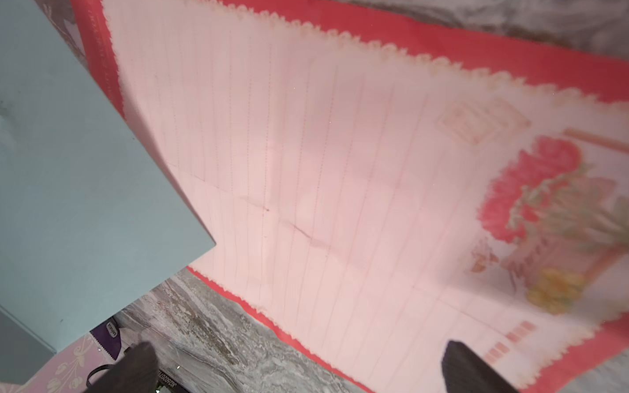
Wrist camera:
[request] how far away is point (164, 166) from the camera in this shot
[reply] 0.168 m, roughly.
[request] Which one is farther, camera-wise: point (398, 14) or point (21, 45)?
[reply] It's point (21, 45).
[request] distance from camera to point (589, 239)?
[reply] 0.085 m, roughly.
[request] What's the range from the camera to point (159, 320)?
[reply] It's about 0.309 m away.
